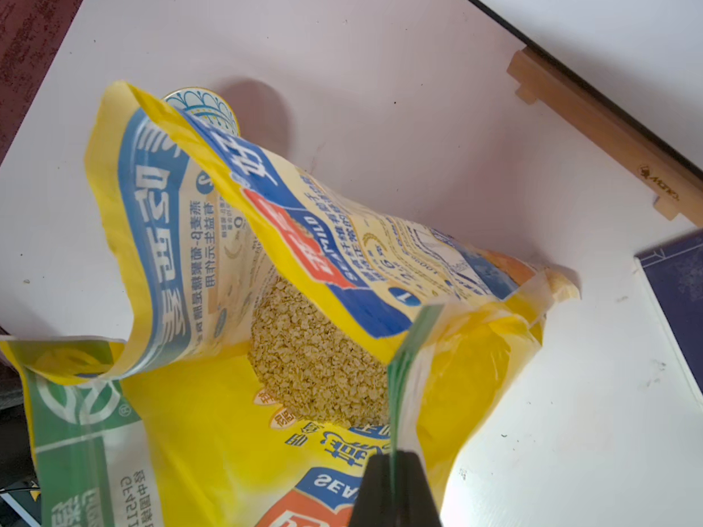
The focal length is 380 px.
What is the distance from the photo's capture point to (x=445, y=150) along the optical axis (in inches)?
14.49

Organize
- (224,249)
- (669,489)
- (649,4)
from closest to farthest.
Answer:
(224,249)
(649,4)
(669,489)

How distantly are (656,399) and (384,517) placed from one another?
0.34 metres

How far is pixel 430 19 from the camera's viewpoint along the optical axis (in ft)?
1.26

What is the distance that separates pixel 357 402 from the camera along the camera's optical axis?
9.31 inches

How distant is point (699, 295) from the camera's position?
0.29 m

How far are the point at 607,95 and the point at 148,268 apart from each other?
32.8cm

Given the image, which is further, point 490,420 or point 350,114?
point 350,114

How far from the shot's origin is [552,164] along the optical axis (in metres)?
0.34

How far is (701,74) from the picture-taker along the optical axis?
0.739 feet

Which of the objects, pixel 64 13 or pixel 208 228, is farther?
pixel 64 13

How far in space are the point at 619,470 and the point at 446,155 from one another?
0.989 ft

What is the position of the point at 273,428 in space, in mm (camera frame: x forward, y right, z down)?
(220, -42, 86)

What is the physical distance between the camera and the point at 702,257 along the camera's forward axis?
0.29 meters

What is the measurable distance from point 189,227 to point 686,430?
1.288 ft

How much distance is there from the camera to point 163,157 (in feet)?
0.48

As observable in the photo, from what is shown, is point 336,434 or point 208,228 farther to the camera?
point 336,434

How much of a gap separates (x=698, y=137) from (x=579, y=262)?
0.397 feet

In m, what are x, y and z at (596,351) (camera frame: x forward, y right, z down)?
(0.315, 0.215, 0.072)

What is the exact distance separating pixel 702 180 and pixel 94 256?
1.984ft

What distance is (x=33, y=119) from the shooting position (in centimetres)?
52.7

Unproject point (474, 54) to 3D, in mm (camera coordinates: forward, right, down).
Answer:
(367, 124, -194)

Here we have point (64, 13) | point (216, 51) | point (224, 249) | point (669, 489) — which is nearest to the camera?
point (224, 249)
